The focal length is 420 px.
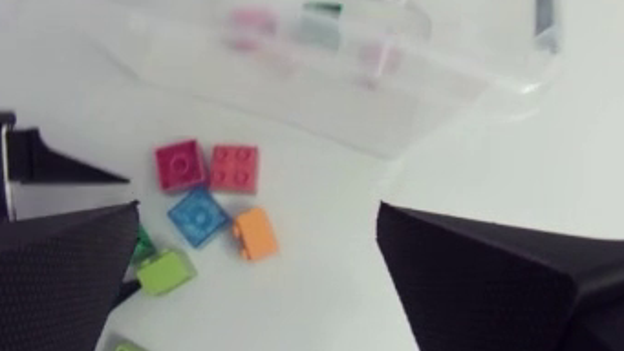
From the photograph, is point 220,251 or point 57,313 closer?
point 57,313

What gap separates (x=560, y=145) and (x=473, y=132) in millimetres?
87

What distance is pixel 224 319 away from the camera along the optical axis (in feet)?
0.91

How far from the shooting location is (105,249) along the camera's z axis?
3.38 inches

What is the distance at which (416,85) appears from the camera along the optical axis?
0.471 ft

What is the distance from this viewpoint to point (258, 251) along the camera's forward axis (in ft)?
0.85

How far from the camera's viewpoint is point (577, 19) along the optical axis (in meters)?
0.34

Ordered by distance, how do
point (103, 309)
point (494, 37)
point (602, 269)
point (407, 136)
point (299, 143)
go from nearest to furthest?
point (602, 269) < point (103, 309) < point (494, 37) < point (407, 136) < point (299, 143)

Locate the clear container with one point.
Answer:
[463, 74]

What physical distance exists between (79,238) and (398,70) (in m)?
0.11

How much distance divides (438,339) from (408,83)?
93 millimetres

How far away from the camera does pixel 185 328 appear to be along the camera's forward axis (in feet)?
0.90

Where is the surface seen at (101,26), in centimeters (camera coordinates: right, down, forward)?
(-12.9, -8.9, 22.0)

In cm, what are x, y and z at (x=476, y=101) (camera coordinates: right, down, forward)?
(5.9, -2.5, 14.0)

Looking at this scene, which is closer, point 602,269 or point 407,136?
point 602,269

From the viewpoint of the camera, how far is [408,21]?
33.4cm

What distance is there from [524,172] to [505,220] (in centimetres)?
4.2

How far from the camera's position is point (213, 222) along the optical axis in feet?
0.90
